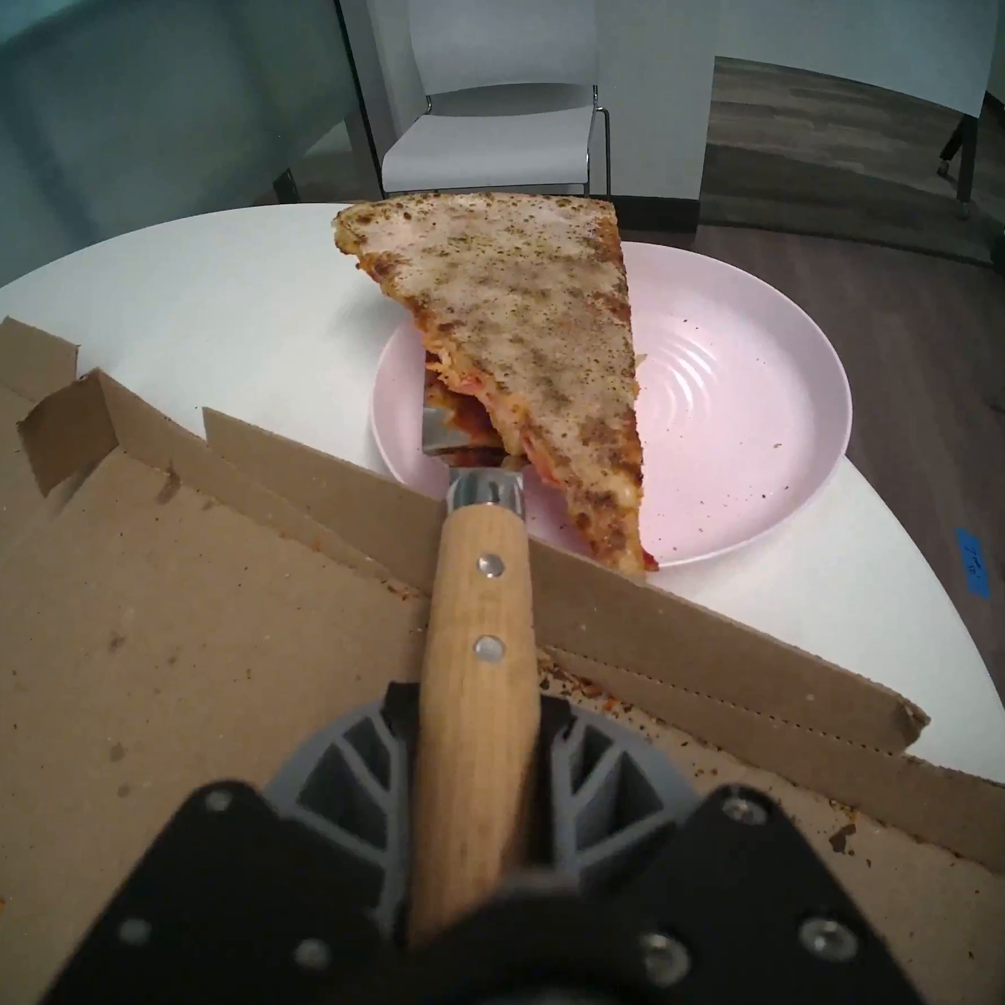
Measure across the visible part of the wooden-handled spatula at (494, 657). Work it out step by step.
Physical size ≈ 2.5 cm
Edge pixels: (424, 656), (535, 659)
Apparent size = √((535 - 424)² + (659 - 656)²) = 111 px
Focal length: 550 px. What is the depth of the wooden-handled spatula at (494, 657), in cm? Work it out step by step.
Distance from the camera = focal length · physical size / apparent size = 550 · 2.5 / 111 = 12.4 cm
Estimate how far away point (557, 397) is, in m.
0.185
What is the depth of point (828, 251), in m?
1.502
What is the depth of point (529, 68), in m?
1.196
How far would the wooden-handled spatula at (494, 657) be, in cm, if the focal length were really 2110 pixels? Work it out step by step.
Distance from the camera = focal length · physical size / apparent size = 2110 · 2.5 / 111 = 47.5 cm
